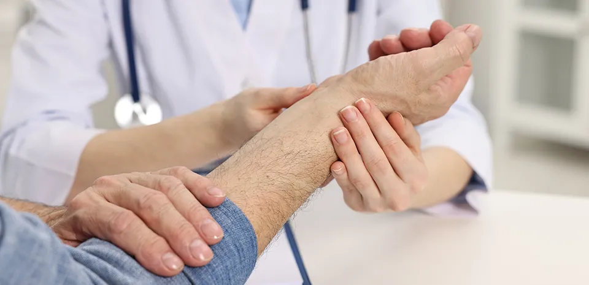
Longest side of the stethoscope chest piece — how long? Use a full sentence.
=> Physically, the stethoscope chest piece is about 4.4 cm in length.
